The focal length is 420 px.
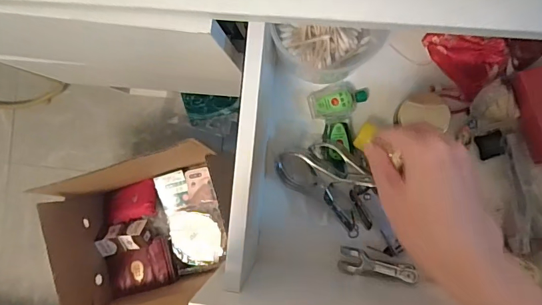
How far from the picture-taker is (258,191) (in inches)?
18.72

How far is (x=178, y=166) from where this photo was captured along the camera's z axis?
987 mm

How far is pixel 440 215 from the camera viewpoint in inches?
10.31

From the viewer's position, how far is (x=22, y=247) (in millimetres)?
1178

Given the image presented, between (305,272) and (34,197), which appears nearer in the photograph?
(305,272)

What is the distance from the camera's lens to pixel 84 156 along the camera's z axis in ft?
3.785

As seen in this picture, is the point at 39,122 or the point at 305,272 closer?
the point at 305,272

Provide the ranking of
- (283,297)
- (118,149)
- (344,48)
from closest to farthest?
(344,48)
(283,297)
(118,149)

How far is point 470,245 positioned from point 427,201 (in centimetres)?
3.6

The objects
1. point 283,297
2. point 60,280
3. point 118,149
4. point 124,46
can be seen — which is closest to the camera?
point 283,297

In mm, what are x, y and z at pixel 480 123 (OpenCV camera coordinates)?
(233, -32, 464)

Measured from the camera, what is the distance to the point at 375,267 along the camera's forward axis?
0.438 meters

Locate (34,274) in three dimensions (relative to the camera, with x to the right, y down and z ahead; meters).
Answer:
(-0.677, 0.349, 1.198)

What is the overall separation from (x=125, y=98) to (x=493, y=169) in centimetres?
95.5

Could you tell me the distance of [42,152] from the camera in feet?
3.752

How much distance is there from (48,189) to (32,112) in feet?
1.557

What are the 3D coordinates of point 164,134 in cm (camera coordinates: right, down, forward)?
(-28.4, -4.7, 111.7)

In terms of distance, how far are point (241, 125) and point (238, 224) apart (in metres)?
0.086

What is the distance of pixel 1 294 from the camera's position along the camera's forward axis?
3.974 ft

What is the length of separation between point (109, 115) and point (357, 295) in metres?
0.904

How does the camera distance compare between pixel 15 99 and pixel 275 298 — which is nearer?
pixel 275 298

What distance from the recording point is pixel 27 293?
1.211 meters

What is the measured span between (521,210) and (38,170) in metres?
1.146
